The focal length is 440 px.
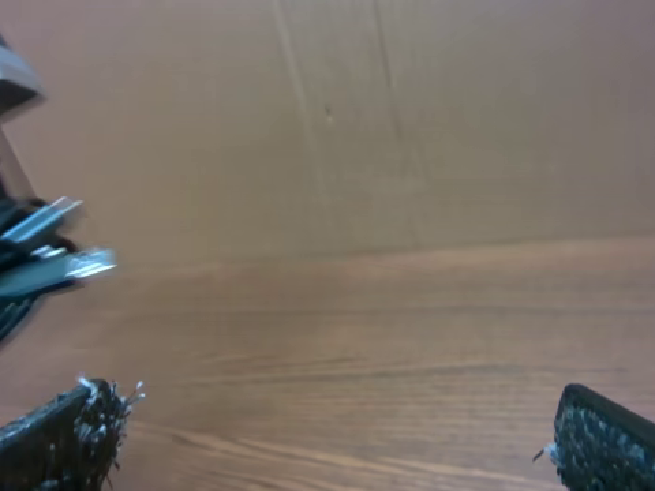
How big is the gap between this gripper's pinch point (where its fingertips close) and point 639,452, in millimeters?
54

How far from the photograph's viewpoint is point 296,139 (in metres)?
0.680

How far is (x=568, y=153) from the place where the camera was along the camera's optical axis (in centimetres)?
54.8

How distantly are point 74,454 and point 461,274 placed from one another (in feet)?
1.814

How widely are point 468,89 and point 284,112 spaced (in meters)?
0.268

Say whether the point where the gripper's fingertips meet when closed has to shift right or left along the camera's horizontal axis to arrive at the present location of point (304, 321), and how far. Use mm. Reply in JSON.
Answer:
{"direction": "left", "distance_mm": 32}

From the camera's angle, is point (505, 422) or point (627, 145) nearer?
point (505, 422)

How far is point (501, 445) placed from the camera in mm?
343

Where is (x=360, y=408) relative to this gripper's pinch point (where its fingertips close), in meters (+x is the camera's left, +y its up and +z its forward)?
(-0.029, -0.120, 0.323)

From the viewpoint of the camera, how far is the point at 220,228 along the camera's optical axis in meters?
0.814

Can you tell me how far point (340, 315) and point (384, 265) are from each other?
131 mm

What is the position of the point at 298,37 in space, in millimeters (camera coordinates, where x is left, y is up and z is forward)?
(40, 288, 611)

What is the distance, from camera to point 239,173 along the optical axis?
74.6 cm

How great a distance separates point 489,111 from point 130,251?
744mm

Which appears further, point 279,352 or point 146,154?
point 146,154

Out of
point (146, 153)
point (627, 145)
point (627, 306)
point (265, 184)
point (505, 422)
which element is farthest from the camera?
point (146, 153)

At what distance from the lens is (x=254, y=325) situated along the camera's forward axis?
606 millimetres

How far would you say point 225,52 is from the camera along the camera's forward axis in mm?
658

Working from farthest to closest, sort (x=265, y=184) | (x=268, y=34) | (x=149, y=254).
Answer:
1. (x=149, y=254)
2. (x=265, y=184)
3. (x=268, y=34)

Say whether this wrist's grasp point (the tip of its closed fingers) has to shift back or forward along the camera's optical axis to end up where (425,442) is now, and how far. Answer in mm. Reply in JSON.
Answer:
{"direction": "forward", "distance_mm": 270}

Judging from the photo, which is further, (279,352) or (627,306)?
(279,352)

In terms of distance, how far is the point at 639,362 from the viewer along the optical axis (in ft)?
1.241

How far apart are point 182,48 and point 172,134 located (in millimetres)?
143

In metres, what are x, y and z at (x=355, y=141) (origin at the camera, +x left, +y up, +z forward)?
(-0.041, 0.153, 0.646)

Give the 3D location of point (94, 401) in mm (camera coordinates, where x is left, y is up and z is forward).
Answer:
(44, -29, 84)

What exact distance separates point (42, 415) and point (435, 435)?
0.350 meters

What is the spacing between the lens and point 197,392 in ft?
1.660
